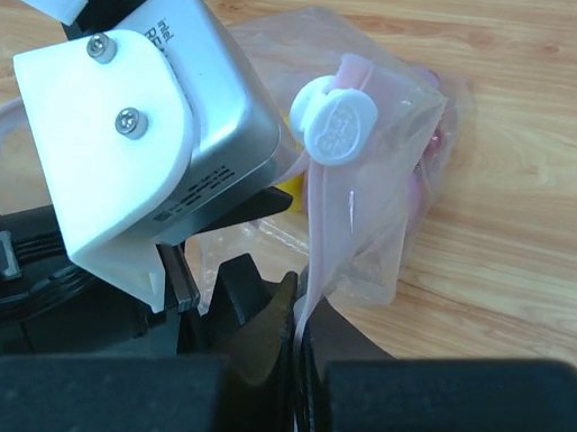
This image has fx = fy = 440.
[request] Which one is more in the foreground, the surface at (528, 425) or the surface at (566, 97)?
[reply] The surface at (528, 425)
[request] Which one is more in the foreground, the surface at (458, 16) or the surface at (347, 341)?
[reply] The surface at (347, 341)
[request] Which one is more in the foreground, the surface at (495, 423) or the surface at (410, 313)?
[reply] The surface at (495, 423)
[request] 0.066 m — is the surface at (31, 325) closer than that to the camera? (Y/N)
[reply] N
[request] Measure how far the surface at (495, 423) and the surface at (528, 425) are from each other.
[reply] Approx. 0.002 m
